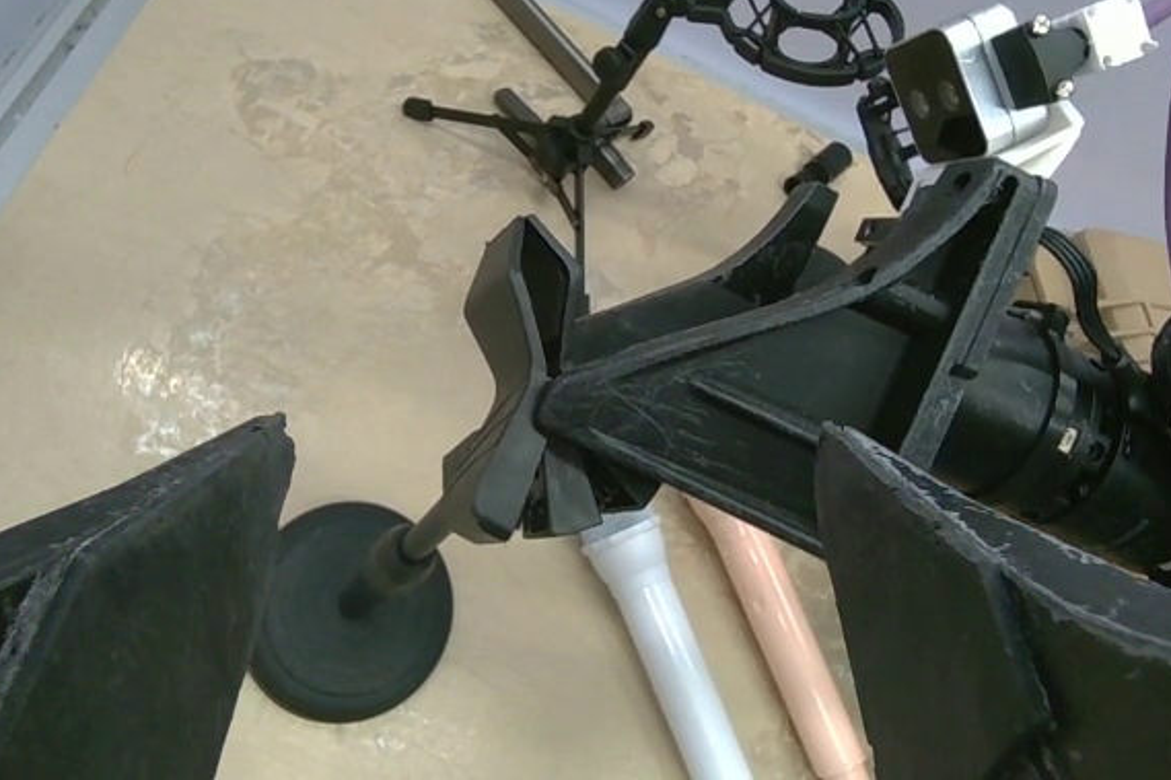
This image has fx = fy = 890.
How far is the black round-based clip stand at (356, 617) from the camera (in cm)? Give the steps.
Real span: about 10.7 cm
Endpoints: (333, 720), (382, 508)
Apparent span = sqrt((382 - 333)^2 + (720 - 508)^2) = 218 px
Depth = focal length * real span / apparent span = 890 * 10.7 / 218 = 43.7 cm
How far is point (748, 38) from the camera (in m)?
0.48
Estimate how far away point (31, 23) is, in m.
0.57
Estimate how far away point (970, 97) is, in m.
0.25
